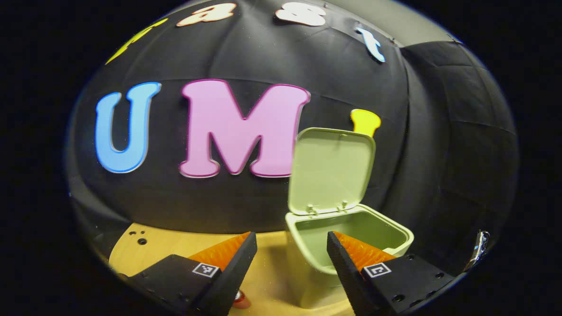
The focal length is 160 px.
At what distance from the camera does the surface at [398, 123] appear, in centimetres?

57.6 cm

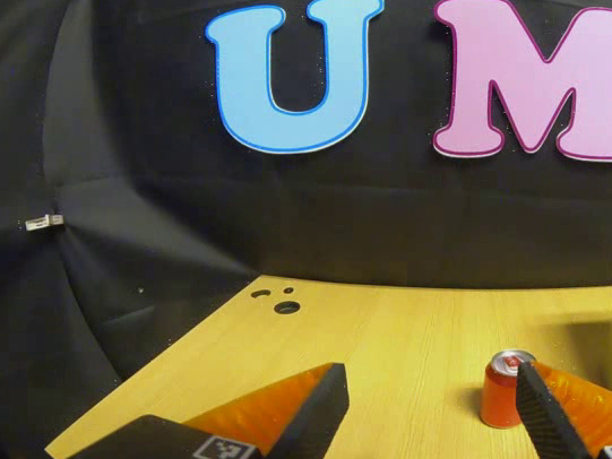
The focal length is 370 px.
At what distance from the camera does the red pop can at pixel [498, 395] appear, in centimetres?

32.7 cm

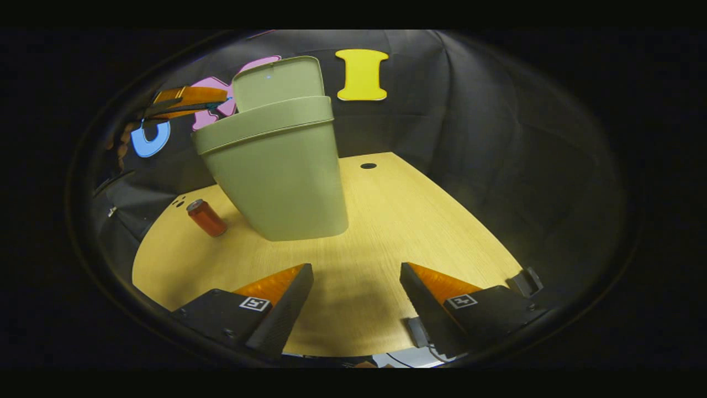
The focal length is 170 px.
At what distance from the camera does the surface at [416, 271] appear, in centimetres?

12.3 cm

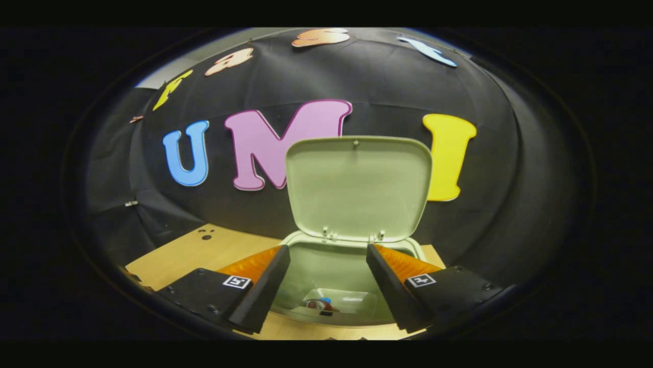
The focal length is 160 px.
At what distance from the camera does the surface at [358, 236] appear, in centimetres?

23.2 cm

